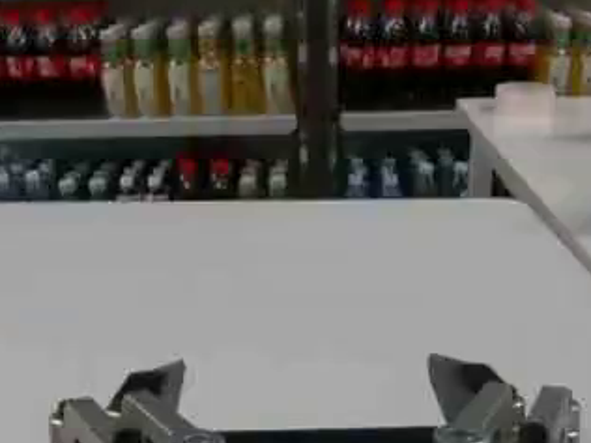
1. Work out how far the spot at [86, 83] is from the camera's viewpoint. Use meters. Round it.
It's about 1.4 meters away.
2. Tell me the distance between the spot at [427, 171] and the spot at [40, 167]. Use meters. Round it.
Roughly 0.9 meters.
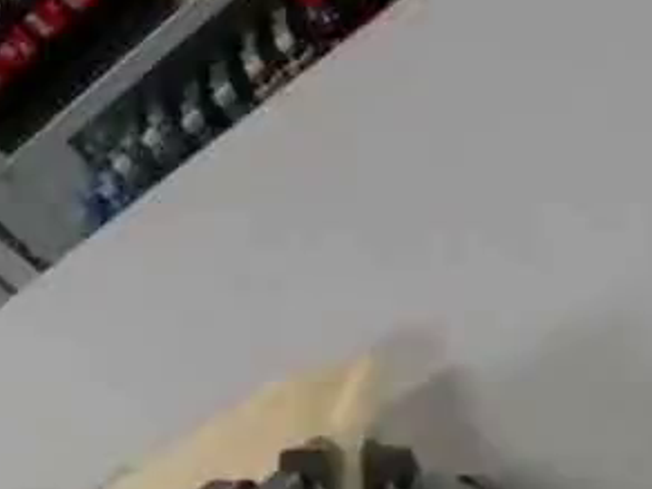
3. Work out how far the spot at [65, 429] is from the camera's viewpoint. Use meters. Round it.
It's about 0.4 meters away.
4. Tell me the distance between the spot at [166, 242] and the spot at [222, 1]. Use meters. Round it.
Roughly 0.8 meters.
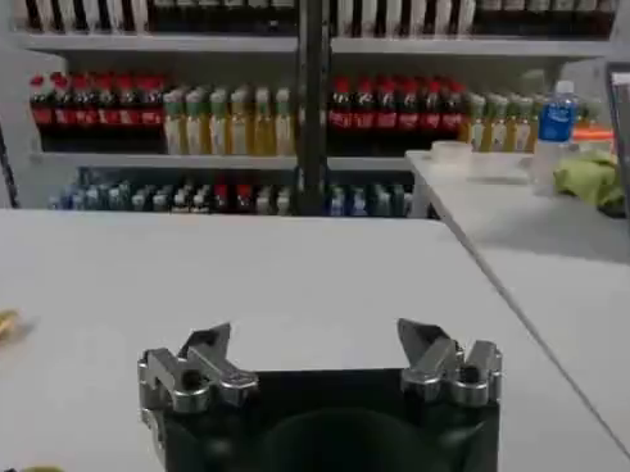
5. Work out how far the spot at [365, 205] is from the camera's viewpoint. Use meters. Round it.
It's about 1.5 meters away.
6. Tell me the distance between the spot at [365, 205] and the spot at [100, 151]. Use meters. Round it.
Roughly 0.9 meters.
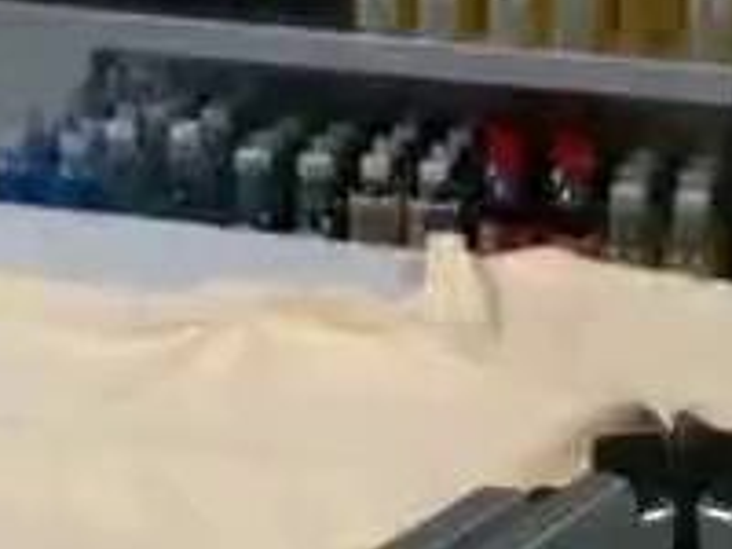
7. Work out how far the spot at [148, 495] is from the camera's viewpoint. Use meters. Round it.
It's about 0.4 meters away.
